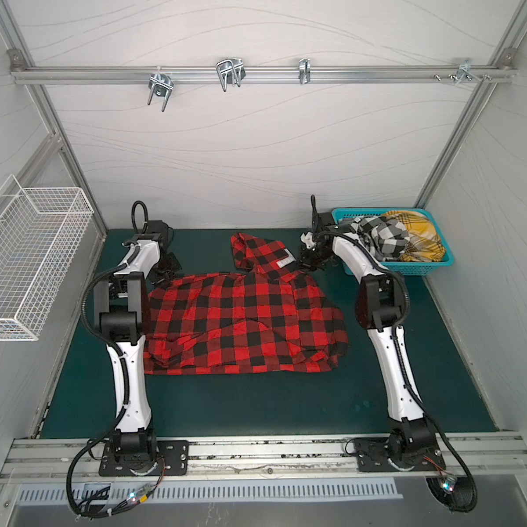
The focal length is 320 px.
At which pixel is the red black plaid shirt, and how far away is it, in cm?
(264, 313), 100.3 cm
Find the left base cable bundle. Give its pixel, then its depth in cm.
(99, 504), 70.1 cm
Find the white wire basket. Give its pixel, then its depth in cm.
(1, 279), 69.8 cm
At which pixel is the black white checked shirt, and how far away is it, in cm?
(391, 235), 107.0 cm
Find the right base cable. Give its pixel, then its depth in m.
(452, 508), 0.686 m
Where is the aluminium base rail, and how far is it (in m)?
(28, 460), 0.761 m
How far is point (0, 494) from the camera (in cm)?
71.1
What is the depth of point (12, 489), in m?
0.714
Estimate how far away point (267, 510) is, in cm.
69.4
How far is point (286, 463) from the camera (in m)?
0.745
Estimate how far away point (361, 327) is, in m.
0.738
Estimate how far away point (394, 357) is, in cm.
70.1
